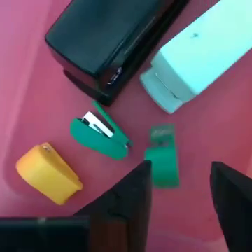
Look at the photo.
Input: how far forward must the claw go to be level with the green staple remover at x=162, y=157
Output: 14 millimetres.
